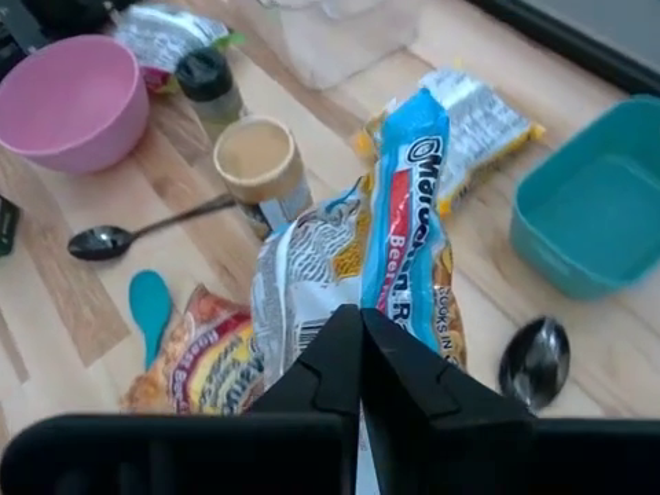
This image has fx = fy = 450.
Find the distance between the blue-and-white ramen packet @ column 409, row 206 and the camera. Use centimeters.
11.8 cm.
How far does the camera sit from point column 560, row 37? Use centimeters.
44.8 cm.
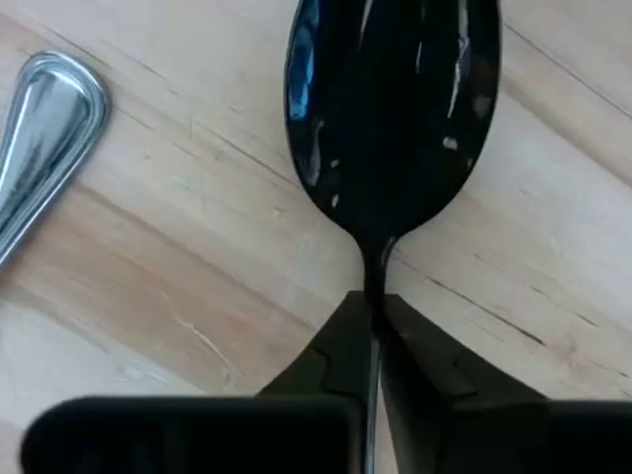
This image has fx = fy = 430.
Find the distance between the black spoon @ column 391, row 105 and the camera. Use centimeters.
8.7 cm.
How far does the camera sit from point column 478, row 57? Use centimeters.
8.4 cm.
